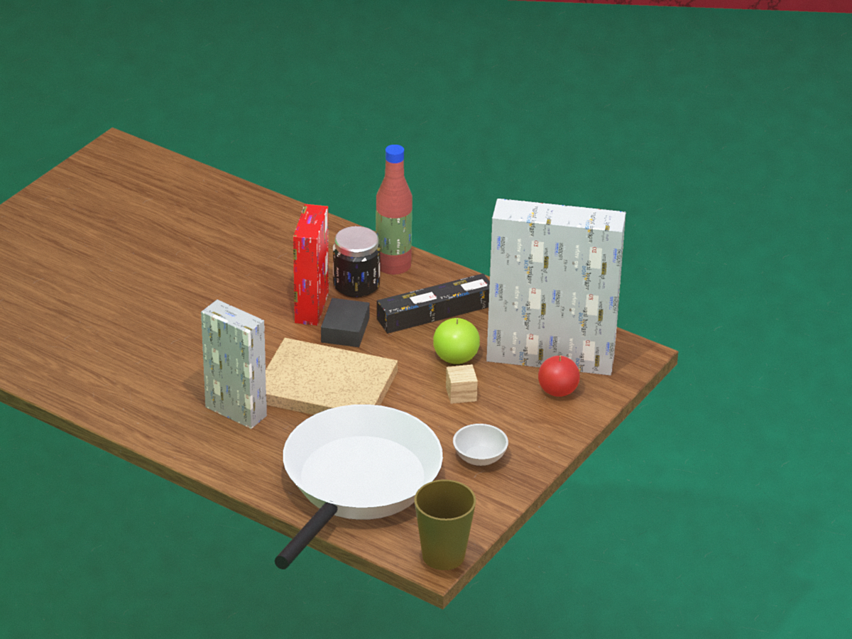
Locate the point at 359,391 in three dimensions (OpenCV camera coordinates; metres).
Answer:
(-0.104, 0.113, 3.827)

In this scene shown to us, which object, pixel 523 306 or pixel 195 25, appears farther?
pixel 195 25

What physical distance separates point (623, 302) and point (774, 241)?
1.454ft

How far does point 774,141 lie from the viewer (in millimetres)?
5996

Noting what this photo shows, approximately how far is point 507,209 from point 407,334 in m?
0.323

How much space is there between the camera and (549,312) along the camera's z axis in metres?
3.854

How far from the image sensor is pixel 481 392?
3.869 metres

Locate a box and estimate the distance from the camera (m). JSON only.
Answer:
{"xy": [311, 264], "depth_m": 3.928}

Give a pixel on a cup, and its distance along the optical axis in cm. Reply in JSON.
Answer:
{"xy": [444, 522], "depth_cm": 346.3}

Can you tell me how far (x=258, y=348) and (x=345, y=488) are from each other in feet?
0.826

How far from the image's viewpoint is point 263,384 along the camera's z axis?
376.8 cm

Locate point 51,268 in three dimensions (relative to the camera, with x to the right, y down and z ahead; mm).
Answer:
(-631, -87, 4118)

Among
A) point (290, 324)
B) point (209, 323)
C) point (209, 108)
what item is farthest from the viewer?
point (209, 108)

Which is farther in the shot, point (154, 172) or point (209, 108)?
point (209, 108)

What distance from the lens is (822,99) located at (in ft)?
20.198

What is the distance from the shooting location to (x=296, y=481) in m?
3.642

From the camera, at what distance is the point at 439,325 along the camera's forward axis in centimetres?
391.2

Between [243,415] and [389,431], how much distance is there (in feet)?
0.746

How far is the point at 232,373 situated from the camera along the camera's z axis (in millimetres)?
3744
